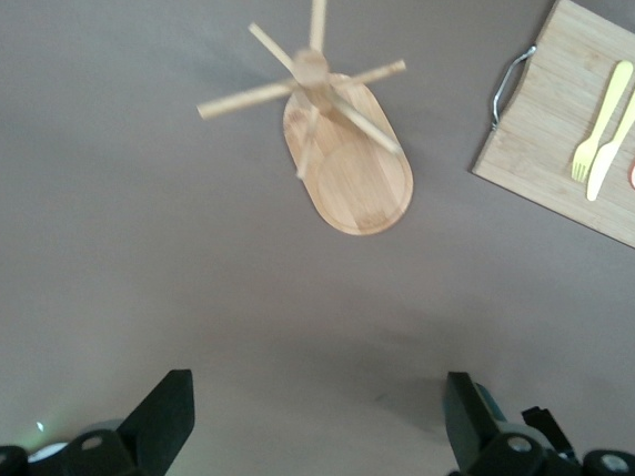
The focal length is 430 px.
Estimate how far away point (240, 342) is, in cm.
63.2
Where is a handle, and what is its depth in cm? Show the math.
Position in the image: (625, 68)
Opposite edges: (594, 138), (627, 61)
Apparent size = √((627 - 594)² + (138 - 61)²) = 84 px
Physical size ≈ 10.1 cm
Distance = focal length · physical size / apparent size = 430 · 10.1 / 84 = 51.7 cm
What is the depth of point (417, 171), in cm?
58.7
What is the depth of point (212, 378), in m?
0.64
